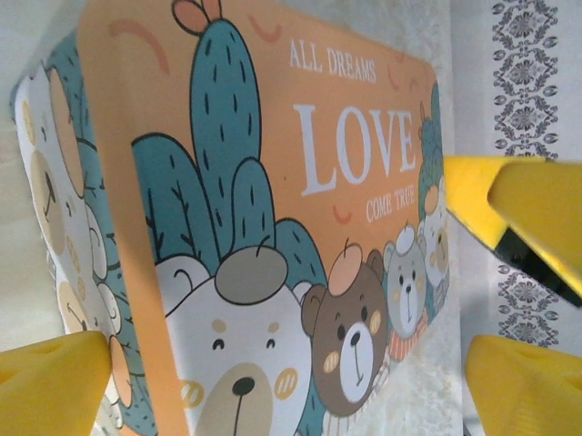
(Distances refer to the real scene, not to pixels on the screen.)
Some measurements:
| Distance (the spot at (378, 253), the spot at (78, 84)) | 0.103 m |
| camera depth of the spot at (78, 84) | 0.068 m |
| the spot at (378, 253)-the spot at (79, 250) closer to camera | The spot at (79, 250) |
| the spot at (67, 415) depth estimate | 0.078 m |
